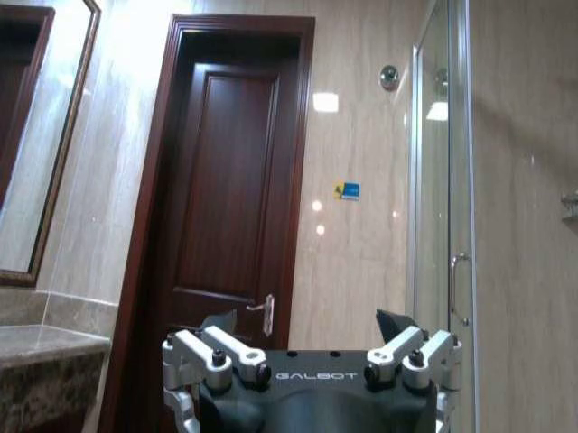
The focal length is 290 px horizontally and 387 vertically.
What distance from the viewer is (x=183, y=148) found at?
165.5 centimetres

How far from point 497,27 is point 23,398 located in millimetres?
2341

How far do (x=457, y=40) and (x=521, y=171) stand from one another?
617 millimetres

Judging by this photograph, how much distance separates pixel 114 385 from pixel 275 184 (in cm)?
104.4

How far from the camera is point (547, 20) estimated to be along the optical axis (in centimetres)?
147.9

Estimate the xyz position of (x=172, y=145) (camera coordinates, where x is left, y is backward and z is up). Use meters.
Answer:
(0.660, -1.638, 0.314)

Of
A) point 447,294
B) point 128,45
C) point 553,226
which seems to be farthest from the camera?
point 128,45

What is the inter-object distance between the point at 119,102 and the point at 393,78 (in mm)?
1487

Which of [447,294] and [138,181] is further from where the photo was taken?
[138,181]

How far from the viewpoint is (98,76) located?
5.485 feet

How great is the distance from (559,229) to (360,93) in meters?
1.001

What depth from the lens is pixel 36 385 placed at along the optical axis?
104.8 cm

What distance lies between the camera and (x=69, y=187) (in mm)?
1547

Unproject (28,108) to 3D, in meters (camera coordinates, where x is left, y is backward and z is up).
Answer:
(1.492, -1.666, 0.476)

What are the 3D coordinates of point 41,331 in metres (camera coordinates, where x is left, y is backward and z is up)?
(1.106, -1.293, -0.370)

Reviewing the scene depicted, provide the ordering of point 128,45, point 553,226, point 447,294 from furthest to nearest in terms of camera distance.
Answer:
1. point 128,45
2. point 553,226
3. point 447,294

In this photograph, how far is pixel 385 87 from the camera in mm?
1515

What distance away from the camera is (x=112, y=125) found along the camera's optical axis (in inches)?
63.23

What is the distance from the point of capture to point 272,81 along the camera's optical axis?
1.689m

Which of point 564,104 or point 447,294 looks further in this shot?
point 564,104

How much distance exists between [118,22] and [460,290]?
6.683ft

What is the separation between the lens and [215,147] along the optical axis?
64.60 inches
